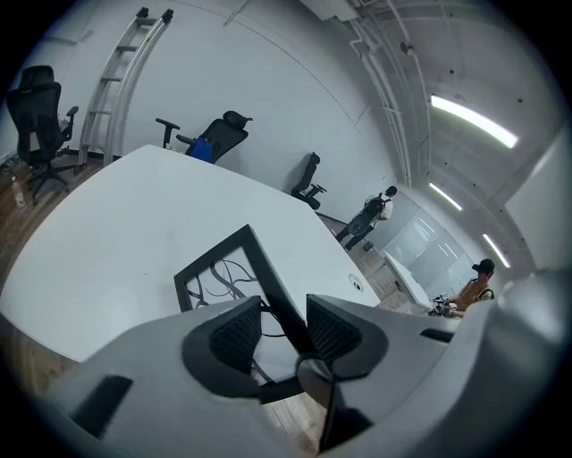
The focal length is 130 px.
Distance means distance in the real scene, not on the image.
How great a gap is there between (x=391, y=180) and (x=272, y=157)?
460.8 centimetres

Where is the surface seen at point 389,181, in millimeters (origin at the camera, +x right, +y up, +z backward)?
(3718, 1725, -4005)

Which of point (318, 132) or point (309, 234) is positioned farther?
point (318, 132)

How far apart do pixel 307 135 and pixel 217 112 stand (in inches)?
56.26

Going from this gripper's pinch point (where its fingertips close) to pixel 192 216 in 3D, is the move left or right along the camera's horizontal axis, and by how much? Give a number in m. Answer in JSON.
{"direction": "left", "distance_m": 0.189}

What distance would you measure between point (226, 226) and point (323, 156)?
270.3 centimetres

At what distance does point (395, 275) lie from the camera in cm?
100.1

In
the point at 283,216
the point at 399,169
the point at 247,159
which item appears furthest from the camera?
the point at 399,169

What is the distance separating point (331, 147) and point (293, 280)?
280.6 centimetres

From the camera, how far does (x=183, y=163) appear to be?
359mm

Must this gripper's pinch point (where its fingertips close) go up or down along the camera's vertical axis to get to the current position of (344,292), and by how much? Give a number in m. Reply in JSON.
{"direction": "down", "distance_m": 0.113}

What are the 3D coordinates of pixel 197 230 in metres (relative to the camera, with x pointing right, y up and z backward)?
(-0.157, -0.002, -0.220)

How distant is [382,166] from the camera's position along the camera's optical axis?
10.875 ft

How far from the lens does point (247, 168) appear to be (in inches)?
79.02

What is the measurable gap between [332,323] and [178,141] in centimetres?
221.8

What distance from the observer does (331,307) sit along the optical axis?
3.07 inches

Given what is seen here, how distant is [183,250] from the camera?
6.97 inches

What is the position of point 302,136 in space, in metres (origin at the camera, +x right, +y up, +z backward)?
(0.285, 1.541, -1.980)

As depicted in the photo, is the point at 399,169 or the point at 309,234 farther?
the point at 399,169

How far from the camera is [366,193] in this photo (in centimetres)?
390.9

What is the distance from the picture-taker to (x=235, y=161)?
6.077 ft

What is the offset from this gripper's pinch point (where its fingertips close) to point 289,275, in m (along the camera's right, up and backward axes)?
(0.000, -0.039, -0.155)

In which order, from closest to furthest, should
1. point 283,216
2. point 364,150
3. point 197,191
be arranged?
1. point 197,191
2. point 283,216
3. point 364,150

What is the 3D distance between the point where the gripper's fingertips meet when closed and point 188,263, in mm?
158

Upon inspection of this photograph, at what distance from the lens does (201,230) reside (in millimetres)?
225

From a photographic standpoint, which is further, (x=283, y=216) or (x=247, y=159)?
(x=247, y=159)

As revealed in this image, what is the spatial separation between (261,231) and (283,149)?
2.15 meters
